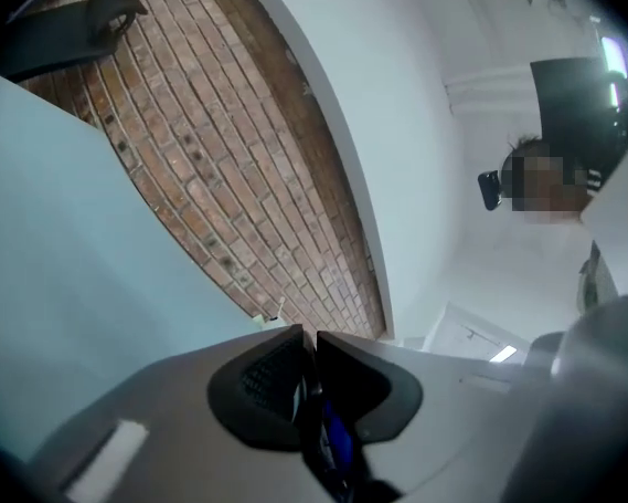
Prompt: Give a pixel on the brick wall, and its distance along the optical axis in centimetres.
Response: (243, 156), 47.5 centimetres

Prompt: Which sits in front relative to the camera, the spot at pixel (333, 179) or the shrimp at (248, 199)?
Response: There isn't a shrimp in this view.

Prompt: Tell me how far it is between the spot at pixel (346, 158) and the spot at pixel (448, 270). Report lengths in centimetres.
Response: 200.2 centimetres

